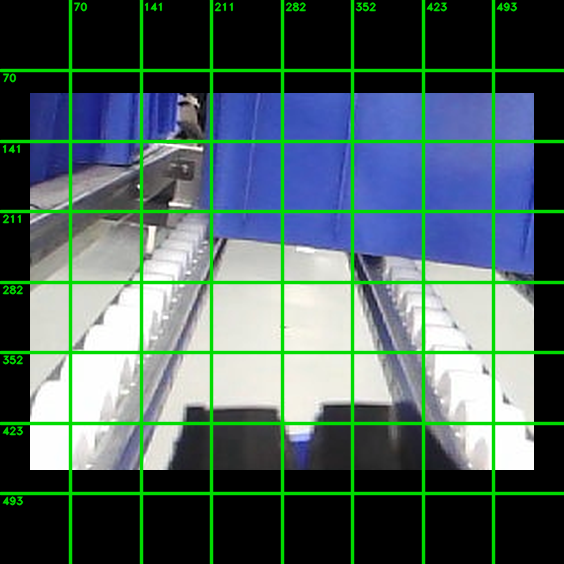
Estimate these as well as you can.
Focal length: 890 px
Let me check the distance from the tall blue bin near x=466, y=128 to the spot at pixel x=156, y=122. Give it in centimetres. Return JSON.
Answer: {"result_cm": 51.9}
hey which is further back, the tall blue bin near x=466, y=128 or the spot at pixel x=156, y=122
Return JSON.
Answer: {"result": "spot at pixel x=156, y=122"}
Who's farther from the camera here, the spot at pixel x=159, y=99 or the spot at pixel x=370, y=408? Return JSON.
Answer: {"result": "spot at pixel x=159, y=99"}
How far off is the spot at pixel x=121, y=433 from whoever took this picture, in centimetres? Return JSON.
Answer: {"result_cm": 34.7}
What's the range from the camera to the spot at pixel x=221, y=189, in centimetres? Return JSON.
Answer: {"result_cm": 63.9}
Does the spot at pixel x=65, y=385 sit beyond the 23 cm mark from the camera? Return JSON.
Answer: {"result": true}
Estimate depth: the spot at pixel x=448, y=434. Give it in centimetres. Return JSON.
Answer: {"result_cm": 37.6}
